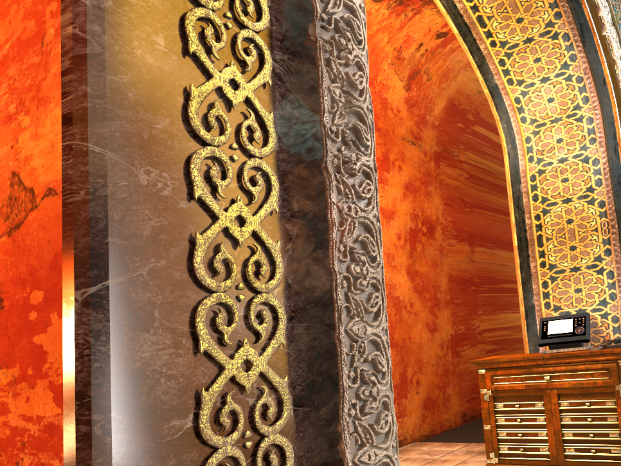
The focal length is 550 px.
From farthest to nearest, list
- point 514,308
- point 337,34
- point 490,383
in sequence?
1. point 514,308
2. point 490,383
3. point 337,34

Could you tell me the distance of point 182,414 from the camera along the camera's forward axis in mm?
1213

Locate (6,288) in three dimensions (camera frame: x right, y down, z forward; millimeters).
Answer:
(-630, 125, 1363)

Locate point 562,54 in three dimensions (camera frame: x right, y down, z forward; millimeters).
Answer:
(2151, -1581, 4552)

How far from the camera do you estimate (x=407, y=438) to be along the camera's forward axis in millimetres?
6566

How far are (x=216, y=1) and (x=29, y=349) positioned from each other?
0.89 metres

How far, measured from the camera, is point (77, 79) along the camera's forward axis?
124 centimetres

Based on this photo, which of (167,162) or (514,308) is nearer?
(167,162)

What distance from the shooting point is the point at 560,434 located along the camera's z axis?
161 inches

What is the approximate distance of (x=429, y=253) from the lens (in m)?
7.65

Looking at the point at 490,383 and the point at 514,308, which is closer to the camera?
the point at 490,383

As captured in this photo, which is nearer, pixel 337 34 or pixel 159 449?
pixel 159 449

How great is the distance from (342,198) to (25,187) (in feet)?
2.30

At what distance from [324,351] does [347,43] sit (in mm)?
887

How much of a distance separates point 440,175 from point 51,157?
7.43 m

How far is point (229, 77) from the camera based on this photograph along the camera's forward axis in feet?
4.79

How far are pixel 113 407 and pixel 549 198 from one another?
14.9 feet

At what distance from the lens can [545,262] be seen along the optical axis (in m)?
4.78

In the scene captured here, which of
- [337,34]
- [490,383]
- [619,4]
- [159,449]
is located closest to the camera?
[159,449]

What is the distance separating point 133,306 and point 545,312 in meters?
4.36

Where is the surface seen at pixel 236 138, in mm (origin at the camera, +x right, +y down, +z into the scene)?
(-177, -230, 1455)

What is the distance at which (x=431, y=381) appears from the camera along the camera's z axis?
7.11 metres

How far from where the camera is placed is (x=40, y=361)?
121 cm
